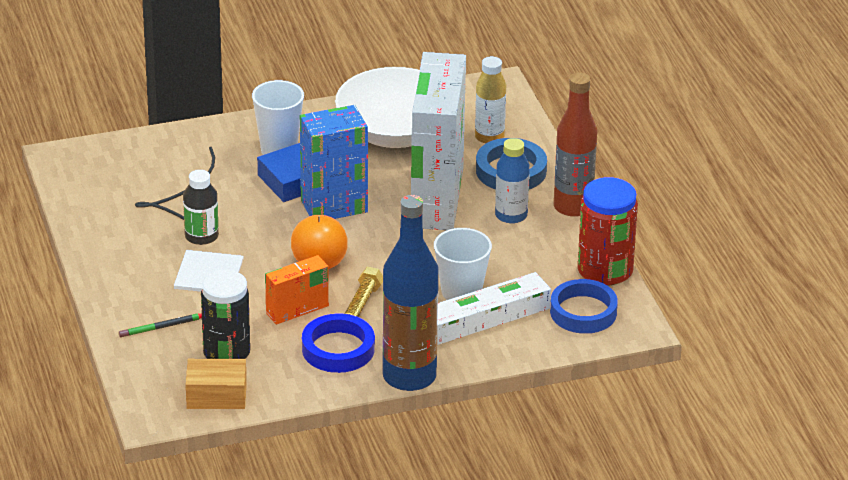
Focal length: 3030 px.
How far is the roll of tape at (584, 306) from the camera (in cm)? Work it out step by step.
Real size ≈ 9.5 cm
Endpoints: (550, 306), (616, 306)
Size in the image = 616 - 550 = 66 px
Distance = focal length × real size / size in the image = 3030 × 9.5 / 66 = 436.1 cm
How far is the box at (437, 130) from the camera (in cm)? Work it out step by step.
Real size ≈ 26.2 cm
Endpoints: (435, 229), (440, 53)
Size in the image = √((440 - 435)² + (229 - 53)²) = 176 px
Distance = focal length × real size / size in the image = 3030 × 26.2 / 176 = 451.1 cm
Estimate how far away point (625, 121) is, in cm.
633.7
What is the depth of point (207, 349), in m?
4.26
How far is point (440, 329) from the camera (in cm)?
429.7
